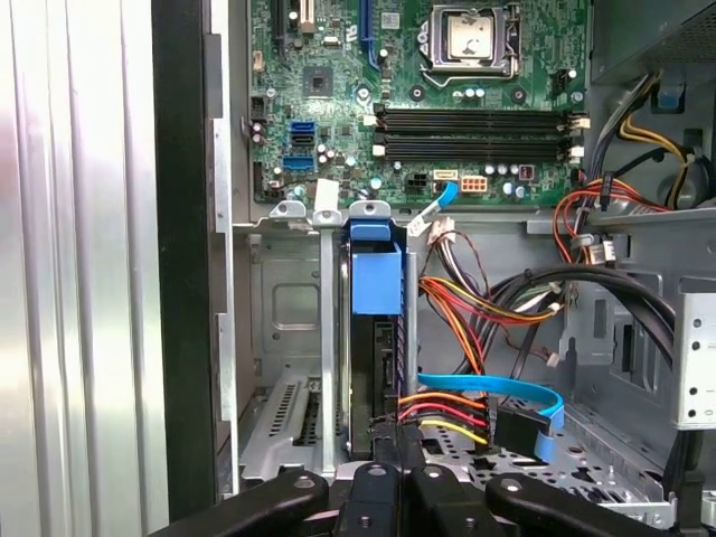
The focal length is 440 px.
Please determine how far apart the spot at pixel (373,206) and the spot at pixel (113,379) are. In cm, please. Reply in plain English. 28.1 centimetres or so.
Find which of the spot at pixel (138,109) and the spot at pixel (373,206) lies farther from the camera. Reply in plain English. The spot at pixel (138,109) sits farther back.
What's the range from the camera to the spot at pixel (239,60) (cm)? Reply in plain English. I'd estimate 30.3 centimetres.
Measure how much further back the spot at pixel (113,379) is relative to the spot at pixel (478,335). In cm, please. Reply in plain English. Something like 5.7 centimetres.
